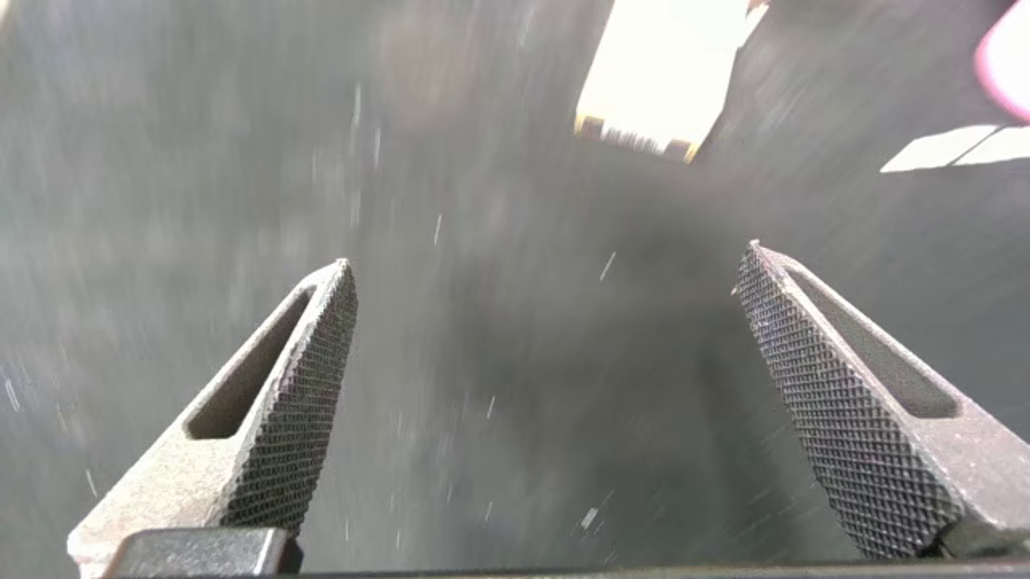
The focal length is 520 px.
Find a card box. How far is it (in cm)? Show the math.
Position in the image: (660, 73)
Endpoints: (601, 41), (726, 88)
Apparent size = √((726 - 601)² + (88 - 41)²) = 134 px
Physical size ≈ 6.6 cm
Depth = focal length × physical size / apparent size = 520 × 6.6 / 134 = 25.6 cm
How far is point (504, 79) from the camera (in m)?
0.271
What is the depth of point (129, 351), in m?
0.213
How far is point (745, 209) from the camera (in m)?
0.235
